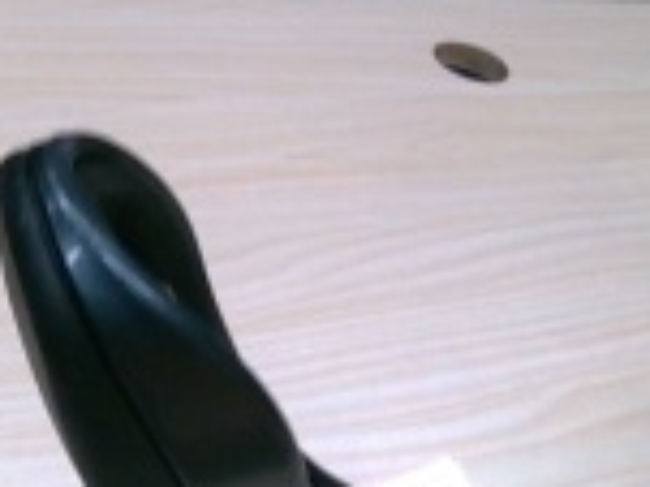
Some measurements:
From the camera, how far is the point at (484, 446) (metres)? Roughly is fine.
Approx. 0.37 metres.
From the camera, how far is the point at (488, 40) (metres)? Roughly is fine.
Approx. 0.64 metres.
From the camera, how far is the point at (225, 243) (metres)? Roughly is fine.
Approx. 0.42 metres.
